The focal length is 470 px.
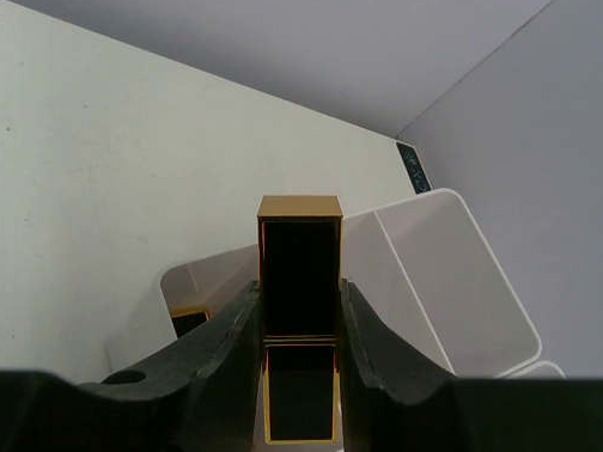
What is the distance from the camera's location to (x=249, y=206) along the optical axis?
343 mm

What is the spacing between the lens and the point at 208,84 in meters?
0.386

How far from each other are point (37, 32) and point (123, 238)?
15.3 cm

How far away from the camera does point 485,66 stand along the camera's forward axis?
494mm

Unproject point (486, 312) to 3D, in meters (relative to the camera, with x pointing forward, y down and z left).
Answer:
(0.237, 0.045, -0.096)

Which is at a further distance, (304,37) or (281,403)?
(304,37)

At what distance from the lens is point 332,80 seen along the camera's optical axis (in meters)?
0.475

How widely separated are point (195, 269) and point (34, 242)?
9.6cm

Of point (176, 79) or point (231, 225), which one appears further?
point (176, 79)

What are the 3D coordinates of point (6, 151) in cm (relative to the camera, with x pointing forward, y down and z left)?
(25.5, -4.0, 15.7)

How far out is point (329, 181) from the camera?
0.419 metres

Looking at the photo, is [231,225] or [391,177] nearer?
[231,225]

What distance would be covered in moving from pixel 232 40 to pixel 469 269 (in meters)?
0.287

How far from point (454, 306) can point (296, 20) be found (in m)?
0.282

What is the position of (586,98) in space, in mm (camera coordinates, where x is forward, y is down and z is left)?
(410, -114, -256)

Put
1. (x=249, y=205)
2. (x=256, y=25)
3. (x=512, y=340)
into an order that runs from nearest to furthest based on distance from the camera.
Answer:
1. (x=512, y=340)
2. (x=249, y=205)
3. (x=256, y=25)

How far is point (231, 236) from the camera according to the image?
1.044ft

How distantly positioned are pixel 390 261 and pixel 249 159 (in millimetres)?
183

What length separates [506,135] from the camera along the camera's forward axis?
1.534 ft

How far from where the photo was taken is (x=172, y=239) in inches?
11.37

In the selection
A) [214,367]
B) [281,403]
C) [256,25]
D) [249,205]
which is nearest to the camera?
[214,367]

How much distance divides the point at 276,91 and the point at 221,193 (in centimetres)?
17.9

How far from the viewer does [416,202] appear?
243 mm
